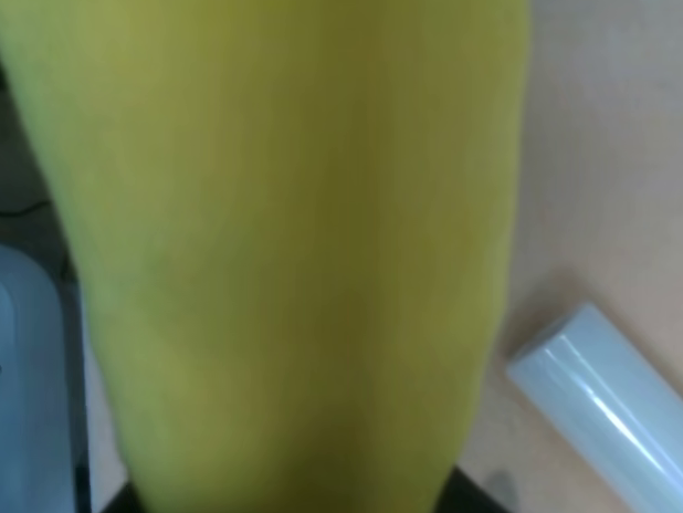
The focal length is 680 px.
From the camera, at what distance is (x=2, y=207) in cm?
60.1

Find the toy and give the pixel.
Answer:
(283, 255)

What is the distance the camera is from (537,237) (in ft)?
1.086

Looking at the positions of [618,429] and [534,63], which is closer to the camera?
[618,429]

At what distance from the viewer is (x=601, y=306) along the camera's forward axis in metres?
0.325

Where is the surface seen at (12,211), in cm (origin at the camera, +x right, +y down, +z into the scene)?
(-28.7, -3.9, 60.0)

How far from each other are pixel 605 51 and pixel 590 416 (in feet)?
0.600

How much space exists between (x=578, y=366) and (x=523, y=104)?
5.21 inches

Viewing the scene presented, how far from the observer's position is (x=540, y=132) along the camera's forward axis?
0.341m

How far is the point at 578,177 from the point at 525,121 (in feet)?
0.126

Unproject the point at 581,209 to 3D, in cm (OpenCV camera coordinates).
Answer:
(11.8, -2.3, 33.4)

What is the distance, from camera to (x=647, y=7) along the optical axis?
354 mm

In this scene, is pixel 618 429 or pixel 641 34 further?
pixel 641 34

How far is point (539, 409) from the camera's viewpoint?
31.0 cm

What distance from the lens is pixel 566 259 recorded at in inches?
12.96

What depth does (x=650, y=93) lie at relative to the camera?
34.6 cm

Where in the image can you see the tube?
[609,416]

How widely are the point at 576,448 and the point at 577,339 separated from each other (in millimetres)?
48
